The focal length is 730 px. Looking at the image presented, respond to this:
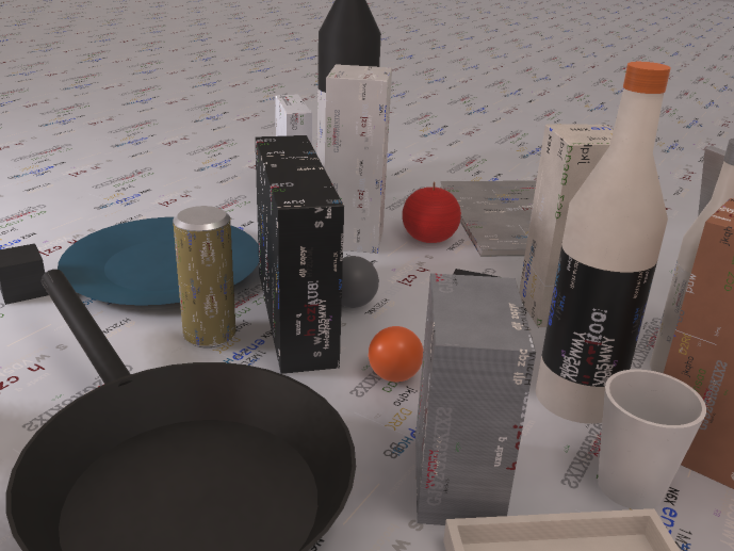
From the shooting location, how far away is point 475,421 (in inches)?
19.17

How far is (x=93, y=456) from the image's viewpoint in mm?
569

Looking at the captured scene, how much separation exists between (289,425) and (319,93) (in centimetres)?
58.5

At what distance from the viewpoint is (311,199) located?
631 mm

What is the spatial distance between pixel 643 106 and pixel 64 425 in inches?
19.58

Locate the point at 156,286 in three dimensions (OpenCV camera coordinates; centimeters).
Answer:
(-23.9, 1.2, 82.1)

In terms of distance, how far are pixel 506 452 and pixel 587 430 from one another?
17.0 centimetres

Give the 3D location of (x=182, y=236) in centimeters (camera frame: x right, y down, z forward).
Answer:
(-16.9, -3.6, 66.5)

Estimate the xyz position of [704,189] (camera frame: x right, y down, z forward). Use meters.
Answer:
(0.343, -0.088, 0.747)

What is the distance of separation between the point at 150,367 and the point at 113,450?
121 millimetres

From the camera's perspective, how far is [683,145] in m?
1.395

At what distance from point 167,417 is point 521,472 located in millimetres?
295

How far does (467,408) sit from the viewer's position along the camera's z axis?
48.3 cm

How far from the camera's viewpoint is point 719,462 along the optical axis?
22.80 inches

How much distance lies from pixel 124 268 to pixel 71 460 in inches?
13.60

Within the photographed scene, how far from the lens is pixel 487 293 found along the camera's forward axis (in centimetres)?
52.2

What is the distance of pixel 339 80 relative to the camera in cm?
83.1

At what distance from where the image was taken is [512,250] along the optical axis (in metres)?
0.936
